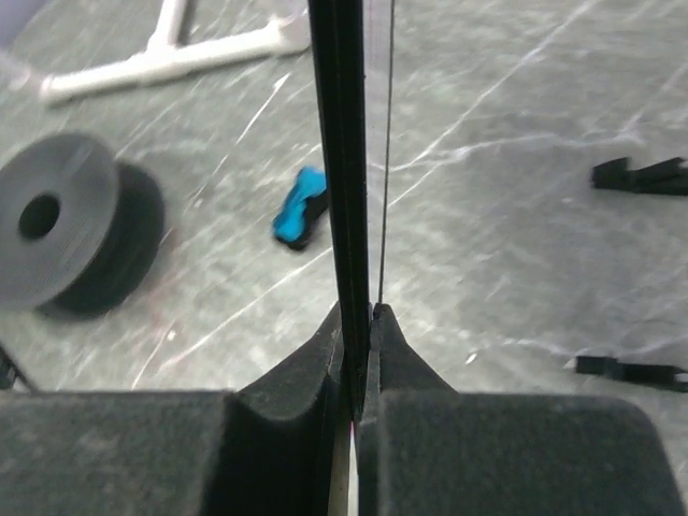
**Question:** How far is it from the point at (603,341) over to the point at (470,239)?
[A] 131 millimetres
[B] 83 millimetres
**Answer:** [A] 131 millimetres

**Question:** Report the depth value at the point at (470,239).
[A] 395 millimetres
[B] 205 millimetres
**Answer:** [A] 395 millimetres

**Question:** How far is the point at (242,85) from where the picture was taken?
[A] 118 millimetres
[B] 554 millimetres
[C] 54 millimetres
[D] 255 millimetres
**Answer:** [B] 554 millimetres

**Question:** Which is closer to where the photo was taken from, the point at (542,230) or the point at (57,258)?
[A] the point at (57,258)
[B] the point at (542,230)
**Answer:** [B] the point at (542,230)

